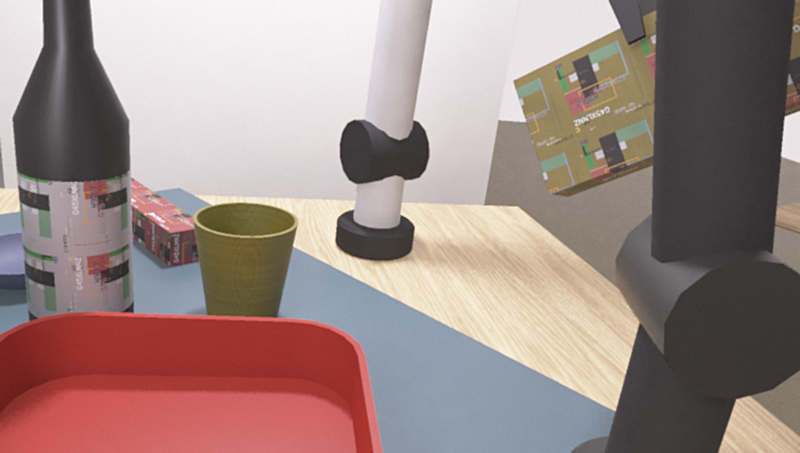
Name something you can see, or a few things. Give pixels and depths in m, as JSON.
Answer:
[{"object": "cup", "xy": [244, 260], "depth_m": 0.546}]

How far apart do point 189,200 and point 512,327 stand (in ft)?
1.593

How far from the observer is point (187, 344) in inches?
19.54

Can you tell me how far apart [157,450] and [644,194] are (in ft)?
11.845

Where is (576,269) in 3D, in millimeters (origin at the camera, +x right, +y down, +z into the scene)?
(222, 54, 821)

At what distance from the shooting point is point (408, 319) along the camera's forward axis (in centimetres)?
64.3

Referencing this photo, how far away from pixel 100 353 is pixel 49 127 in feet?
0.553

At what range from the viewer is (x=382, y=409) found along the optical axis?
500 millimetres

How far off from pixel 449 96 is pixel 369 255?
456 mm

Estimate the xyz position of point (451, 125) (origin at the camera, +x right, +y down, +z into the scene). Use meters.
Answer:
(0.090, -0.175, 1.142)

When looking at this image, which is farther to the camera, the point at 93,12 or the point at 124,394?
the point at 93,12

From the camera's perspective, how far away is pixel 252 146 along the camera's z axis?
3.518ft

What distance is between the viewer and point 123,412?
456 mm

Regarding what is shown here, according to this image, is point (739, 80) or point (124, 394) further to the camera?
point (124, 394)

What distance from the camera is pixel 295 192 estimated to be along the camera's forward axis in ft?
3.665

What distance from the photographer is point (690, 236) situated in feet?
1.064

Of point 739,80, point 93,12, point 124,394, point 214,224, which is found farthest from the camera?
point 93,12

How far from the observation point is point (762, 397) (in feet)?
5.787
